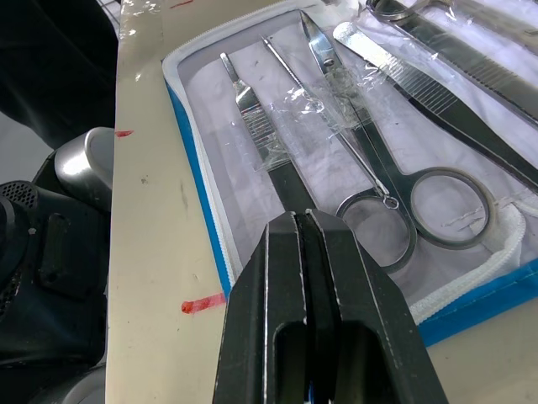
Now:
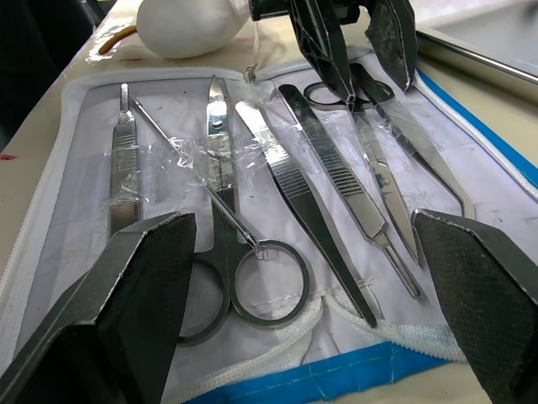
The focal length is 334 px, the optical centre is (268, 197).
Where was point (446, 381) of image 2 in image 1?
out of view
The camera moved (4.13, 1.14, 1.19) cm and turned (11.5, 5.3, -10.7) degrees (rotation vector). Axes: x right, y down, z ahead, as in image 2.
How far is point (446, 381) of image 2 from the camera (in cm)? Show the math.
In image 1: out of view, so can't triangulate
Depth by eye ≈ 7.8 cm
